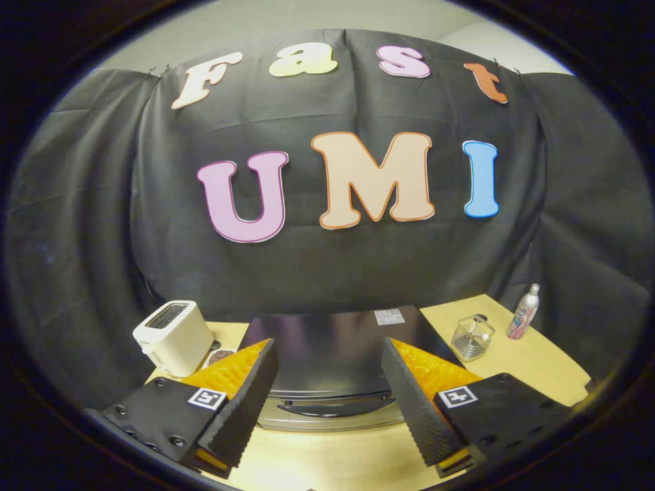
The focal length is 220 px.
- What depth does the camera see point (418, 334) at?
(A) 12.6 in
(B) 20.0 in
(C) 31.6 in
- (A) 12.6 in
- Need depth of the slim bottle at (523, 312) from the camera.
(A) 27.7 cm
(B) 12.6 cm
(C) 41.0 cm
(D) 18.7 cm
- (C) 41.0 cm
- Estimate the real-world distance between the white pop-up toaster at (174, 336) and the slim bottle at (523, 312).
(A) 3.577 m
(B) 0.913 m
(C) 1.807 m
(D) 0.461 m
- (B) 0.913 m
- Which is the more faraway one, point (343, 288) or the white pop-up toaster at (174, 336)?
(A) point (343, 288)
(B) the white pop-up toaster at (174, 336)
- (A) point (343, 288)
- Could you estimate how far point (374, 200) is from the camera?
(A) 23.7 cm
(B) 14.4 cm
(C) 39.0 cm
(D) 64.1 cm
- (D) 64.1 cm
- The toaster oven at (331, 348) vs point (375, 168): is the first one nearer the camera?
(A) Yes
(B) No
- (A) Yes
